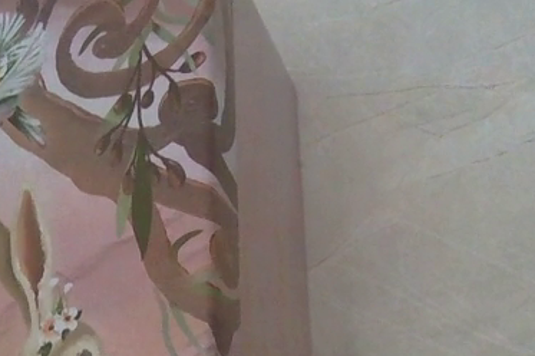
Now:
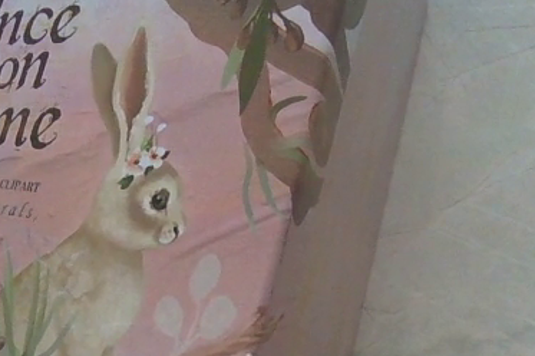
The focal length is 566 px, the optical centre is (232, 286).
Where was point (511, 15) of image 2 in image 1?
[364, 82]
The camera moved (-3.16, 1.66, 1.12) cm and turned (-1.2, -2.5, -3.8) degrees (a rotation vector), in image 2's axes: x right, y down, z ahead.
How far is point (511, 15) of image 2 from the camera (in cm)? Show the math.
Same point in image 1: (364, 82)
Lens distortion: small
Corrected for the turn = (364, 82) rotated by (1.2, 2.5, 3.8) degrees = (405, 76)
Parallax in x = 405 − 511 = -106 px
Pixels from centre = 405 − 232 = 173 px
Depth = (focal length × move right − pixels from centre × move ahead) / parallax = (566 × (-3.16) − 173 × 1.12) / (-106) = (-1788.56 − 193.76) / (-106) = -1982.32 / (-106) = 18.7 cm
